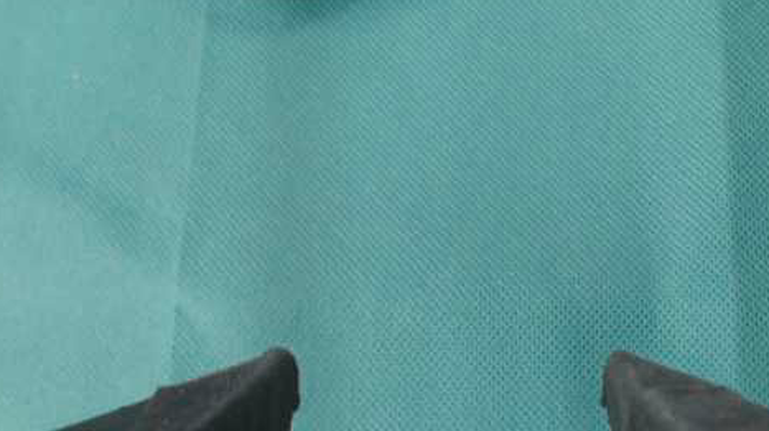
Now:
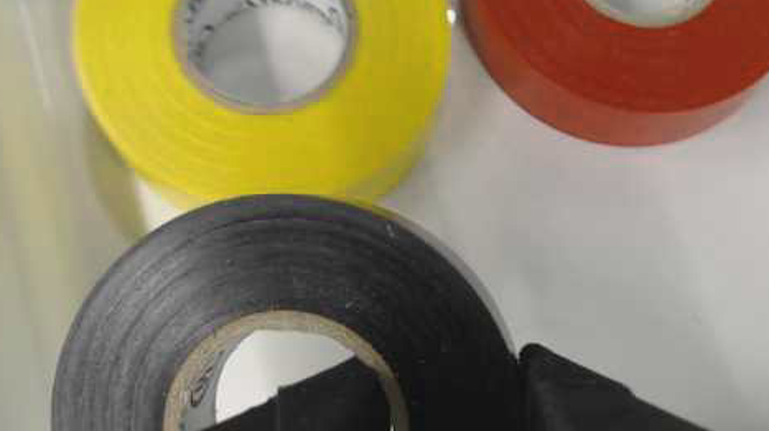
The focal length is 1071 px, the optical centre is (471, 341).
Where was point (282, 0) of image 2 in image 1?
out of view
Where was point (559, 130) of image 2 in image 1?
out of view
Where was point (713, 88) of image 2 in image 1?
out of view
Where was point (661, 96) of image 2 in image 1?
out of view
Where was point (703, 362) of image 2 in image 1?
out of view
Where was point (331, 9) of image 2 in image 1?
out of view
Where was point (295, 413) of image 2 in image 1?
on the gripper
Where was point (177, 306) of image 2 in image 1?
out of view
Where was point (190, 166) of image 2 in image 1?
out of view
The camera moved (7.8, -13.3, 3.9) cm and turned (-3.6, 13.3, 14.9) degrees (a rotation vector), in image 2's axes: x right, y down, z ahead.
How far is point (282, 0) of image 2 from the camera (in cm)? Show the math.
In image 1: out of view, so can't triangulate
Depth ≈ 23.5 cm
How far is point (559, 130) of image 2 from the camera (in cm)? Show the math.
In image 1: out of view, so can't triangulate
Depth ≈ 23.7 cm
